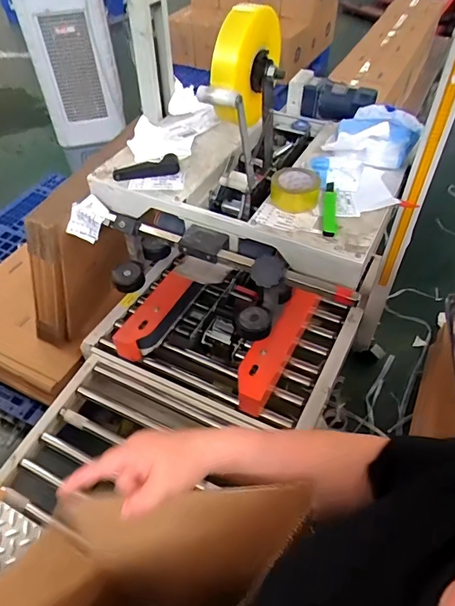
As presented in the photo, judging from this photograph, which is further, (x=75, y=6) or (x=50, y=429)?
(x=75, y=6)

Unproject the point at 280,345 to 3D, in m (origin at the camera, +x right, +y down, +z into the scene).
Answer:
(0.163, 0.130, 1.367)

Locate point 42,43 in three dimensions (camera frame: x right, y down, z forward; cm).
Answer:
(-75.9, -106.7, 181.7)

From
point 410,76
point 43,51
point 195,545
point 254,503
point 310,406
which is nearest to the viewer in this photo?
point 254,503

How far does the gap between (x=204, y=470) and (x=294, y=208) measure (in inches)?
25.40

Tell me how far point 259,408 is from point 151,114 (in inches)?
34.22

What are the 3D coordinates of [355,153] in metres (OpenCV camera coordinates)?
(0.283, -0.330, 0.974)

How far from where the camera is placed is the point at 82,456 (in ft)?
3.653

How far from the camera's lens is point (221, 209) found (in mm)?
1125

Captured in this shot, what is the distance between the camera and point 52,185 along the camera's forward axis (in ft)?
7.980

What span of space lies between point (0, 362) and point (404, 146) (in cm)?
135.6

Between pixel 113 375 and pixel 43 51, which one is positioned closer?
pixel 113 375

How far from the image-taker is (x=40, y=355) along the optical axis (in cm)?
150.0

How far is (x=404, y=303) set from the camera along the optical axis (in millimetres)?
1853

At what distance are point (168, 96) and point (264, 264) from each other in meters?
0.630

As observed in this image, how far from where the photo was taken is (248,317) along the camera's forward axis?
0.953m

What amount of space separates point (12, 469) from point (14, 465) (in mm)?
12

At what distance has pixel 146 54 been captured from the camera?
3.535 ft

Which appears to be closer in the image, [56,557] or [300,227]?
[56,557]

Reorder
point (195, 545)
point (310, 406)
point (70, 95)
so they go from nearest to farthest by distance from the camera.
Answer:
point (195, 545) < point (310, 406) < point (70, 95)

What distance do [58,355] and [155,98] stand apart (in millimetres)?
874

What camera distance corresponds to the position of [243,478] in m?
0.471

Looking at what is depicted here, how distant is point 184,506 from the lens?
45.5 centimetres
